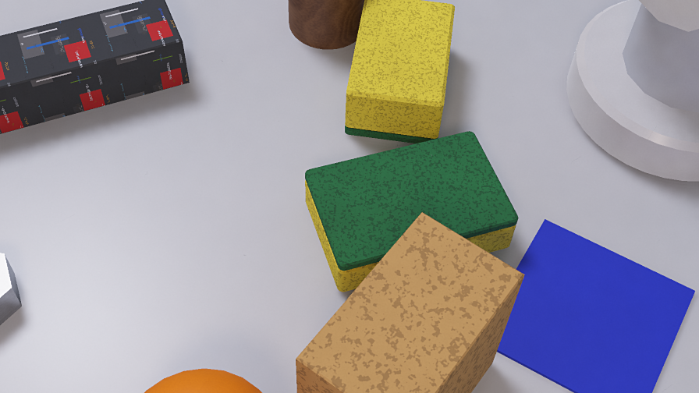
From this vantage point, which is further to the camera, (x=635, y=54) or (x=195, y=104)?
(x=195, y=104)

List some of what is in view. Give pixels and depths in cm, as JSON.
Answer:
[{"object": "sponge", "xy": [395, 195], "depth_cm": 49.7}, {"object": "tile", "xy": [591, 316], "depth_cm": 48.7}]

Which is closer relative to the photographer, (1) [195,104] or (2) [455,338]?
(2) [455,338]

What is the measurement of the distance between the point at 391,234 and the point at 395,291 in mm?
94

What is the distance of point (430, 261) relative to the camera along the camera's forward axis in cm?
40.0

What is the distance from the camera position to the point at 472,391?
461 millimetres

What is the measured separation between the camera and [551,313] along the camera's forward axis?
48.8 cm

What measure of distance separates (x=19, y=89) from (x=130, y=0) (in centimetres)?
12.8

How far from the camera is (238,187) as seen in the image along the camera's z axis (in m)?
0.534

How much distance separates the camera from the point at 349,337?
1.236 ft

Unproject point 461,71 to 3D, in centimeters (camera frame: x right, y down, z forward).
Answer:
(7.4, -8.3, 59.5)

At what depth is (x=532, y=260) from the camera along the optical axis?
1.664 feet

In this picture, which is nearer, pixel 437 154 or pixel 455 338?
pixel 455 338

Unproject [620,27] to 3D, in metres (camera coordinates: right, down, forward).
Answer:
(0.173, -0.108, 0.573)

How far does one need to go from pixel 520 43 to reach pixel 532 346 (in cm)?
23.0

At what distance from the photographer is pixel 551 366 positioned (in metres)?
0.469

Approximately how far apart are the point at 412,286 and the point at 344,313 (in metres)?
0.033

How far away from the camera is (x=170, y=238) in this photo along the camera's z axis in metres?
0.511
